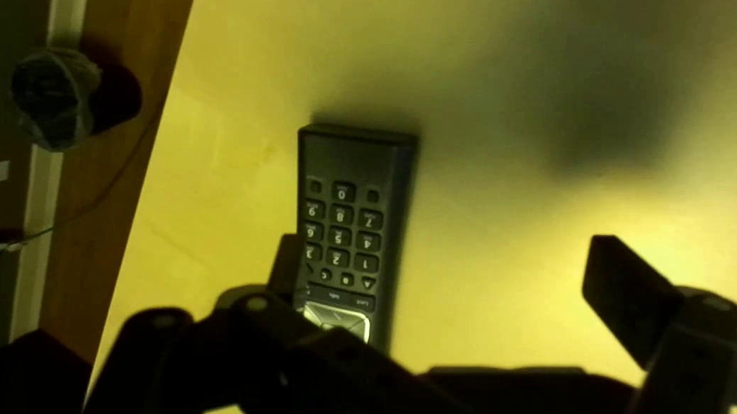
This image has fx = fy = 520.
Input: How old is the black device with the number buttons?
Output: I can't tell its age from the photo.
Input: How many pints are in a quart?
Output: There are two pints in a quart.
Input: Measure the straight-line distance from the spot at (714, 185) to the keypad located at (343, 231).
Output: About 14.4cm.
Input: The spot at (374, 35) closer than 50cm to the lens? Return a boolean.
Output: True
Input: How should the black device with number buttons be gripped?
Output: By its sides, avoiding the buttons.
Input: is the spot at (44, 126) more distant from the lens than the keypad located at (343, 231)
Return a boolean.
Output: True
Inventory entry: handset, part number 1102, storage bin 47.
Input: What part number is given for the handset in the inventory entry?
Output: The part number given is 1102.
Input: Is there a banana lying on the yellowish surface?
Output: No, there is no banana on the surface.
